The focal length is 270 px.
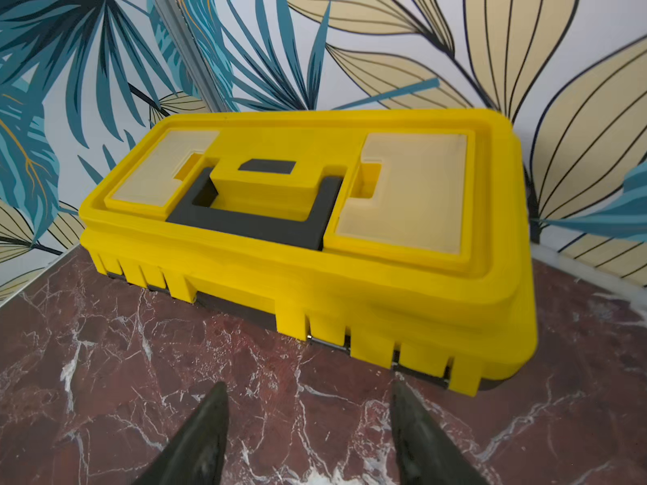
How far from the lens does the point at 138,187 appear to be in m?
0.233

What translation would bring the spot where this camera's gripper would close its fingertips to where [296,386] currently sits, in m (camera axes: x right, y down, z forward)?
(-0.025, 0.093, 0.194)

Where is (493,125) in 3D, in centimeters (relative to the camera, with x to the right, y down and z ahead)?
(11.3, -7.3, 18.8)

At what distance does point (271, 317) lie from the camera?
0.197 m

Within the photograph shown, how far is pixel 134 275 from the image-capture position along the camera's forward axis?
227 millimetres

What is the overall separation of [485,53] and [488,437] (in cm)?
32.1

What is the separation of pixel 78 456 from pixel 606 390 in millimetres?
524

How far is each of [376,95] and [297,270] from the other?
29.4 cm

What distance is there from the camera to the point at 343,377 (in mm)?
288

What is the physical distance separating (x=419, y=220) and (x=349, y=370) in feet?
0.626

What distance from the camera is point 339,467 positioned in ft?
0.814

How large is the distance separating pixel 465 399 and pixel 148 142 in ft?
1.285

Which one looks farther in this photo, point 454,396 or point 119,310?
point 119,310

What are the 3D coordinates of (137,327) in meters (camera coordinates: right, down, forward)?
(-0.258, 0.110, 0.363)

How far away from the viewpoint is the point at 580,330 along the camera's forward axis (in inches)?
10.95

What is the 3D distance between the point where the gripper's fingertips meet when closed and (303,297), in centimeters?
7.4

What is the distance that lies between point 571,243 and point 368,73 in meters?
0.303

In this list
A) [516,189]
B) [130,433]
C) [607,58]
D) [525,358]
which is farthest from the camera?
[130,433]

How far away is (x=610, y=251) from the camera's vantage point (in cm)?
30.8

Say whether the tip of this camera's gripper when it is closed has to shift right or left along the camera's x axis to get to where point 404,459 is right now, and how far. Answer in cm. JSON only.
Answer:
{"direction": "right", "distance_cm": 3.0}

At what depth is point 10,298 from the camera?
17.31 inches

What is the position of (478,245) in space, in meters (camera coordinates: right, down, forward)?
(0.080, 0.001, 0.147)

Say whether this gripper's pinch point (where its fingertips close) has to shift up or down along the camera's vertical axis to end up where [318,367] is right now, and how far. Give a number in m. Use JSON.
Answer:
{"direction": "down", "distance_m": 0.077}

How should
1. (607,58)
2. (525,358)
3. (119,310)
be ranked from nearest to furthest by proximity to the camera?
1. (525,358)
2. (607,58)
3. (119,310)

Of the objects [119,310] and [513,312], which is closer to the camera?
[513,312]

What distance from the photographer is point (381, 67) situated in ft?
1.089

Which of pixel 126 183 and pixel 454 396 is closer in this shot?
pixel 126 183
